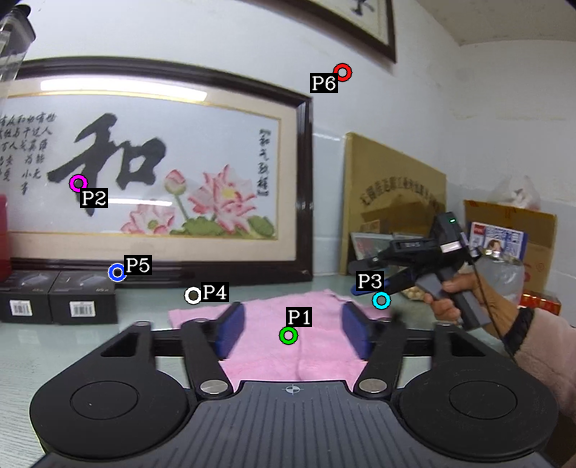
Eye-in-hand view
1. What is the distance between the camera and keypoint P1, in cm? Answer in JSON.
{"answer_cm": 33.5}
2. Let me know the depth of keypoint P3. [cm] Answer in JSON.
{"answer_cm": 55.7}
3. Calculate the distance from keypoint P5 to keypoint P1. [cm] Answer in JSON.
{"answer_cm": 31.9}
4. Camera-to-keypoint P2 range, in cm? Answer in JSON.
{"answer_cm": 36.2}
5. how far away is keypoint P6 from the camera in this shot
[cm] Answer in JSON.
{"answer_cm": 67.5}
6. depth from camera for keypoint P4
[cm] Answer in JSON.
{"answer_cm": 45.0}
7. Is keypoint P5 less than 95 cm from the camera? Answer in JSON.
{"answer": true}
